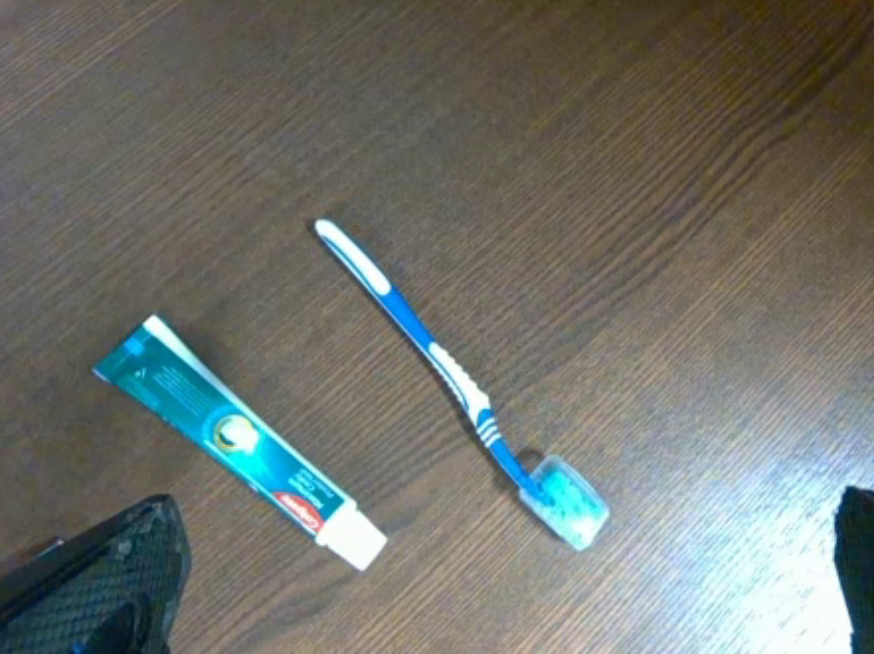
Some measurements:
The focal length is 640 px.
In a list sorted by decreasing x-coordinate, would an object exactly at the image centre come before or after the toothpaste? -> before
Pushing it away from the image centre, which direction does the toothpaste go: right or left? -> left
